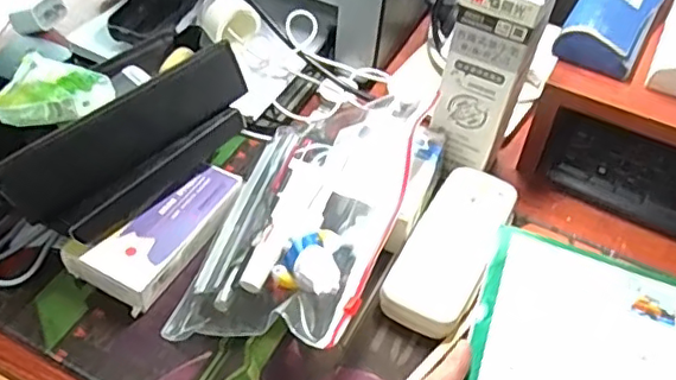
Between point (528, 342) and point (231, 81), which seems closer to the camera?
point (528, 342)

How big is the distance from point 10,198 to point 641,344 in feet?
1.416

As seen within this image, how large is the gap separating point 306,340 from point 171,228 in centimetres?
16.6

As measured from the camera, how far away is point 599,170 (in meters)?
0.583

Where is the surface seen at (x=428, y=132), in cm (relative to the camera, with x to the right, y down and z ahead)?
(7.4, -4.7, 55.2)

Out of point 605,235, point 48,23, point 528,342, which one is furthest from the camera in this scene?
point 48,23

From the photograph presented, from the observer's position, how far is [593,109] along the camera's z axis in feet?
1.769

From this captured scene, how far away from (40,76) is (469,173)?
35.2 centimetres

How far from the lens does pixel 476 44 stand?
49.0 centimetres

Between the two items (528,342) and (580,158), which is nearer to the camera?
(528,342)

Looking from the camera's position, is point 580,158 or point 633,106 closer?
point 633,106

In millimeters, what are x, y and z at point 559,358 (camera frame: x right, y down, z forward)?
(133, 102, 400)

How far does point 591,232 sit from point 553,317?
0.557ft

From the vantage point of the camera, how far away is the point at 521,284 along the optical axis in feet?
1.406

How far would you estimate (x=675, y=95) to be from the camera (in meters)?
0.527

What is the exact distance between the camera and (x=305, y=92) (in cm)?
64.6

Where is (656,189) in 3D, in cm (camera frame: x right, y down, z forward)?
(26.8, 0.1, 57.2)

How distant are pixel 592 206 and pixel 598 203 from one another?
0.034 feet

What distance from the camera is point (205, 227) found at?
50.8cm

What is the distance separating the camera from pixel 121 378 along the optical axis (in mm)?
436

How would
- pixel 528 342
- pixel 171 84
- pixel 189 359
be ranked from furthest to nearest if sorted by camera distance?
pixel 171 84, pixel 189 359, pixel 528 342

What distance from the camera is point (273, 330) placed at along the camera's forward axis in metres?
0.471

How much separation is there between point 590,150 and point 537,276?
0.206 m
